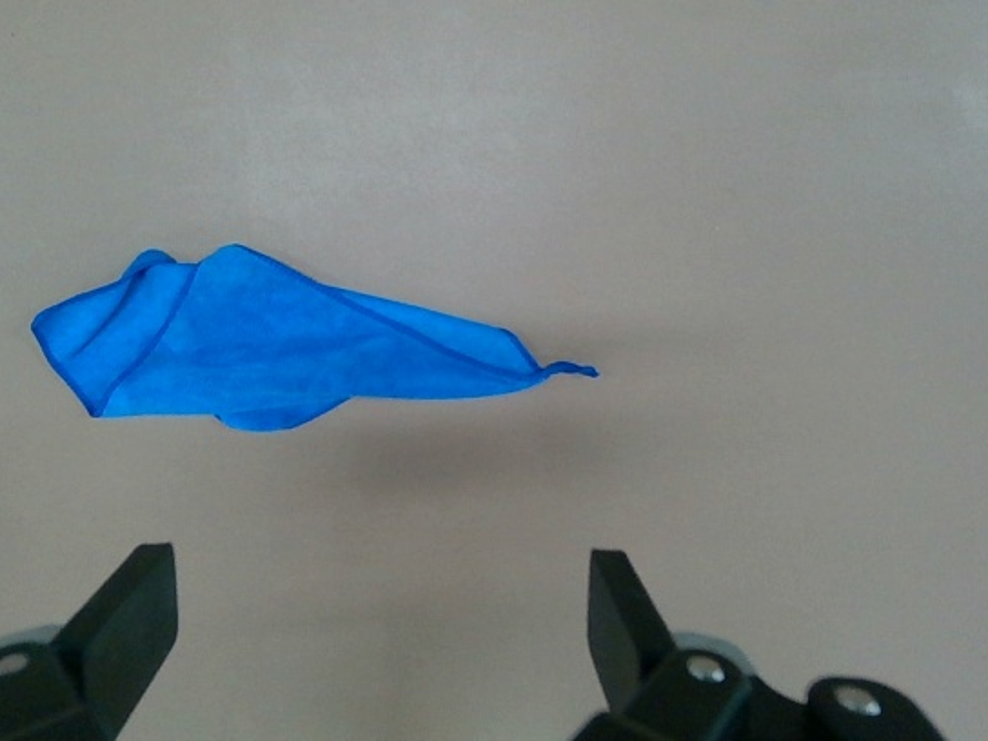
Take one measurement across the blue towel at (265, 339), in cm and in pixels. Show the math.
True size ≈ 42.4 cm
Edge pixels: (36, 320), (591, 367)
Apparent size = √((591 - 36)² + (367 - 320)²) = 557 px
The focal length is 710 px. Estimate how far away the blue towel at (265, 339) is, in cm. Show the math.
Distance from the camera = focal length · true size / apparent size = 710 · 42.4 / 557 = 54.0 cm
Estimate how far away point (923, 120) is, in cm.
53.5
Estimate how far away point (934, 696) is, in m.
0.583
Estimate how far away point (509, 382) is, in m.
0.546
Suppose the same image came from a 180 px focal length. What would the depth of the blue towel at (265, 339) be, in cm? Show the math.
Distance from the camera = focal length · true size / apparent size = 180 · 42.4 / 557 = 13.7 cm
